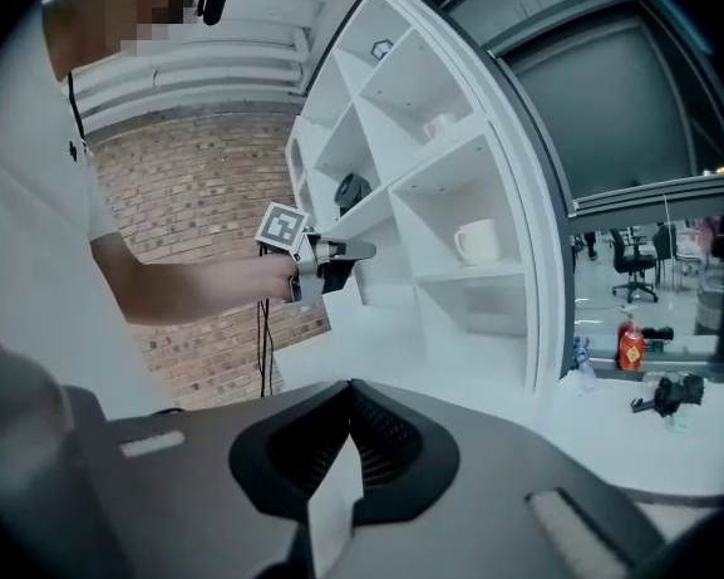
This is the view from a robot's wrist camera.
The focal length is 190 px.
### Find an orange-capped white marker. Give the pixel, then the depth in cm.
not in frame

### At which pixel can you see a cream cup, and how far away, in cm?
(478, 241), 37.7 cm

